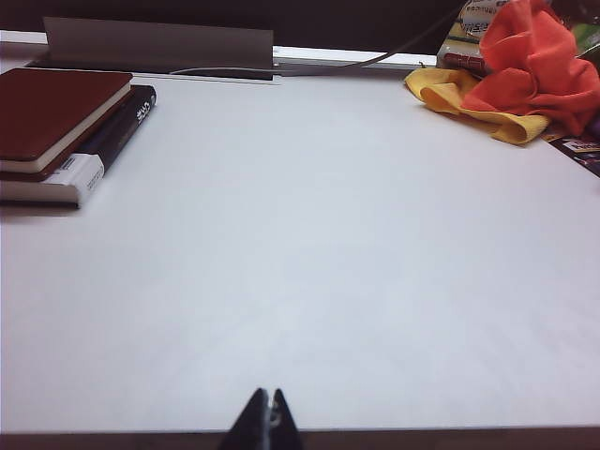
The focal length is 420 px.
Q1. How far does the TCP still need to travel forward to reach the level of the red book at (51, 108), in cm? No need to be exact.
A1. 34 centimetres.

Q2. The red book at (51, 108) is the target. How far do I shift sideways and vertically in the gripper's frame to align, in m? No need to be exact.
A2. Left by 0.24 metres, then down by 0.04 metres.

